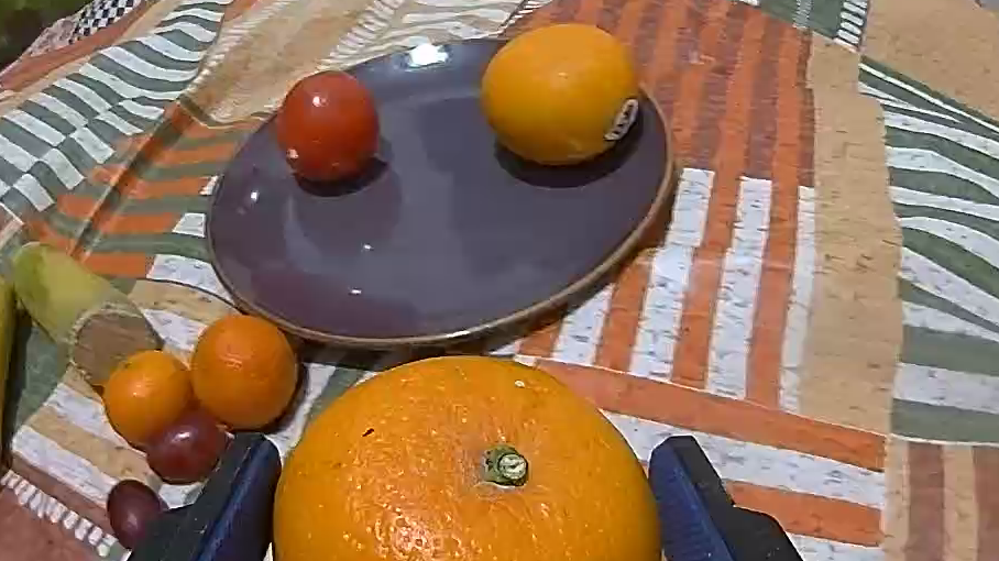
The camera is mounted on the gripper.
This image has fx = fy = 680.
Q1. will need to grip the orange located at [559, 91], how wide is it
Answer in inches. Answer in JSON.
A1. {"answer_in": 2.4}

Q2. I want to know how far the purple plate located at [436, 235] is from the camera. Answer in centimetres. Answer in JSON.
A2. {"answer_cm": 25.9}

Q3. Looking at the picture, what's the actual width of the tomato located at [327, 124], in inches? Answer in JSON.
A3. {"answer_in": 1.7}

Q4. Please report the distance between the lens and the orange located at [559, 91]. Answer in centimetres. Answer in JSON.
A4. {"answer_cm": 24.4}

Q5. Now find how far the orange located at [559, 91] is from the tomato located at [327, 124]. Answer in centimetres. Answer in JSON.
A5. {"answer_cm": 9.5}

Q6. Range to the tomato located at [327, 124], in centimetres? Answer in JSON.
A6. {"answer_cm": 27.1}

